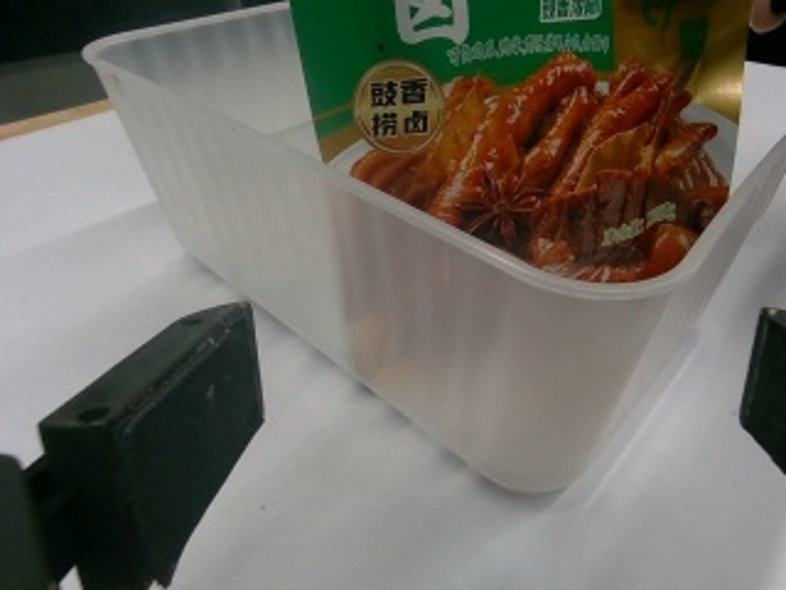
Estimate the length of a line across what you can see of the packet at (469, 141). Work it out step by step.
Actual span ≈ 13.8 cm
Endpoints: (320, 141), (733, 141)
Apparent span = 733 − 320 = 413 px
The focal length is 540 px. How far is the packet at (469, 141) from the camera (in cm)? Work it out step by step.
Distance from the camera = focal length × actual span / apparent span = 540 × 13.8 / 413 = 18.0 cm
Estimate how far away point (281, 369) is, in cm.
20.9
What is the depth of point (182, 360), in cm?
7.4
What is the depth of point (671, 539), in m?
0.160
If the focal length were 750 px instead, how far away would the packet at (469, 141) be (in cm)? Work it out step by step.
Distance from the camera = focal length × actual span / apparent span = 750 × 13.8 / 413 = 25.1 cm
